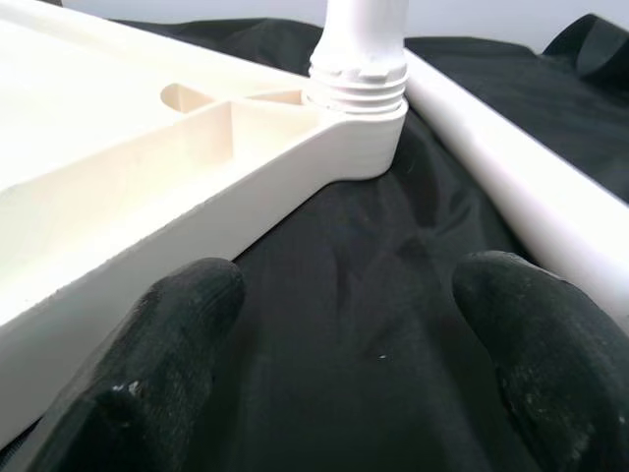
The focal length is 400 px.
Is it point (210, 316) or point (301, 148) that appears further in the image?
point (301, 148)

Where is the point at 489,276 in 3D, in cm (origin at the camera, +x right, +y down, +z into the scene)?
(3.8, 1.0, 8.5)

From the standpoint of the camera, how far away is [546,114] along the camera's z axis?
34.4 cm

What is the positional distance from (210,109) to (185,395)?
15.3 centimetres

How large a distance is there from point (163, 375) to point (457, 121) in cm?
22.4

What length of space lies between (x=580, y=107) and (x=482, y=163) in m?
0.232

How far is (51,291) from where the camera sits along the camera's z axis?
89 mm

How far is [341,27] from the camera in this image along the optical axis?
18.2cm

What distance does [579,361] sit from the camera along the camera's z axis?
2.42 inches

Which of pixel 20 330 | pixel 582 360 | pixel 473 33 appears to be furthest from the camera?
pixel 473 33

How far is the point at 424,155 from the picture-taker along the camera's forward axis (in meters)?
0.233

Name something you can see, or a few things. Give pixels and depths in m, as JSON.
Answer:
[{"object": "loose leg", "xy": [531, 188], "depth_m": 0.173}]

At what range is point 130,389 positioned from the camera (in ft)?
0.183

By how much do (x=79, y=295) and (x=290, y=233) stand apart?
0.098 m

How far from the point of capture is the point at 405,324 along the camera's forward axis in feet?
0.462

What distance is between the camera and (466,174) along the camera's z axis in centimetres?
22.0

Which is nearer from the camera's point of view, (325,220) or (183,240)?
(183,240)

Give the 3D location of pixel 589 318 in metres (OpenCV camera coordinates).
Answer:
(0.044, 0.014, 0.064)
